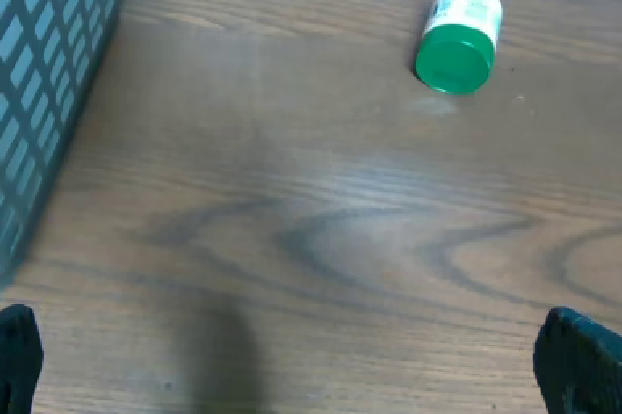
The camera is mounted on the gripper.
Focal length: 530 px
1. Where does the bottle seen at (461,31) sit laterally compared with the fingertips? Give it in cm. Digits only. Positive means right.
15.2
2. With 60cm more along my pointing direction, would I still be short of the bottle seen at (461,31)?
No.
